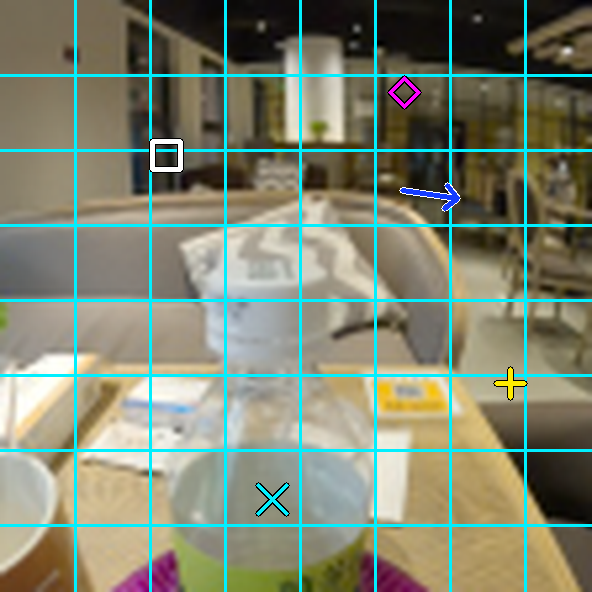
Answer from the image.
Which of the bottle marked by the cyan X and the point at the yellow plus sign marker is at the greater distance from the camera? point at the yellow plus sign marker
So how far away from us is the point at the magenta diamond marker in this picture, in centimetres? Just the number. 572
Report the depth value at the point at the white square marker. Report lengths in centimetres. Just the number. 430
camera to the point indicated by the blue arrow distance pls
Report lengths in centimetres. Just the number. 584
